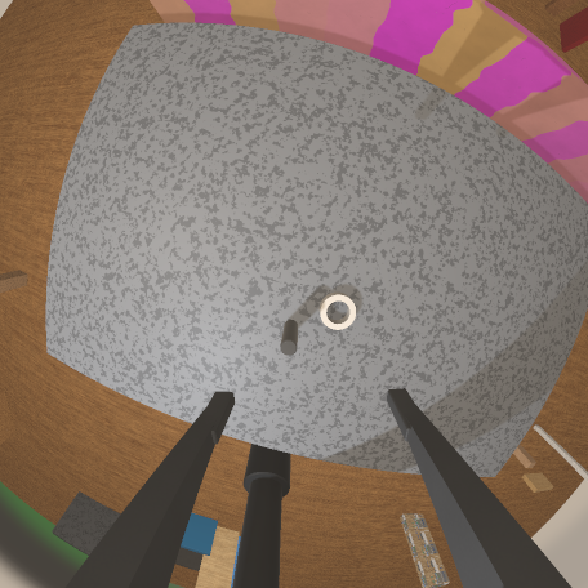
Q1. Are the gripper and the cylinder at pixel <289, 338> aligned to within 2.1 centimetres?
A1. Nope

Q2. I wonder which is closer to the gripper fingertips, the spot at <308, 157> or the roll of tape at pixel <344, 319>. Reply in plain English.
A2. The roll of tape at pixel <344, 319>, it's closer.

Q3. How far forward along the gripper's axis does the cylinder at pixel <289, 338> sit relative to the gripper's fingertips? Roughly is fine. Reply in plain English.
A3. Approximately 19 centimetres.

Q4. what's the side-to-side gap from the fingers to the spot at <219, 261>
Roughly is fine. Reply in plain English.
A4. Estimate: 12 centimetres left.

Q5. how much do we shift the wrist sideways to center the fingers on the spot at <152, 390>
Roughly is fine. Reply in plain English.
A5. 27 centimetres left.

